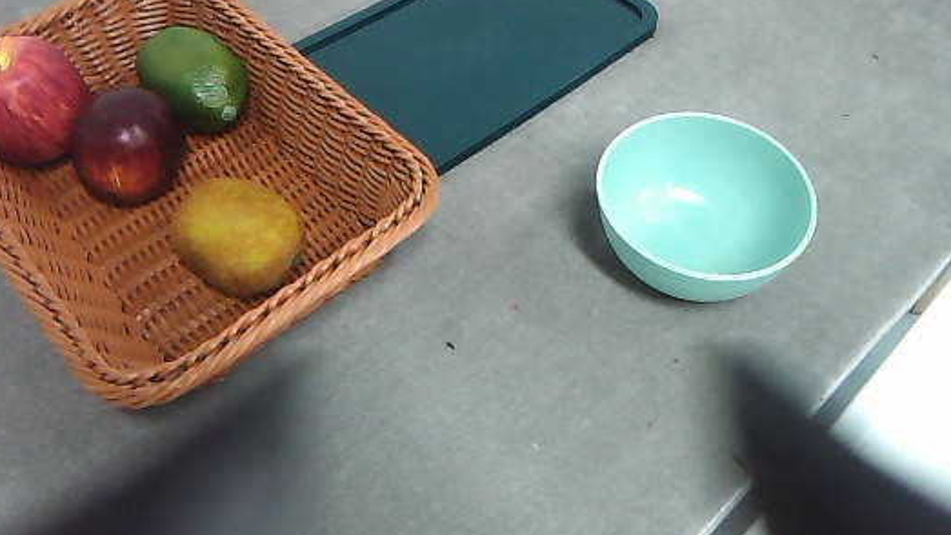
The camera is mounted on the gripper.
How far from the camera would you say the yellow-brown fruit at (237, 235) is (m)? 0.427 m
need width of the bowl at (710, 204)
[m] 0.121 m
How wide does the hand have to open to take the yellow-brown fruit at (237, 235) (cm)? 6.7 cm
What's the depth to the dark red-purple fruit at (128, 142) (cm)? 46.0 cm
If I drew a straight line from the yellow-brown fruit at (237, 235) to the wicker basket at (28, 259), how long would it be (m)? 0.097 m
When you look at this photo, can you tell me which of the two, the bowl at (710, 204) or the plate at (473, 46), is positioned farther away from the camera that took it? the plate
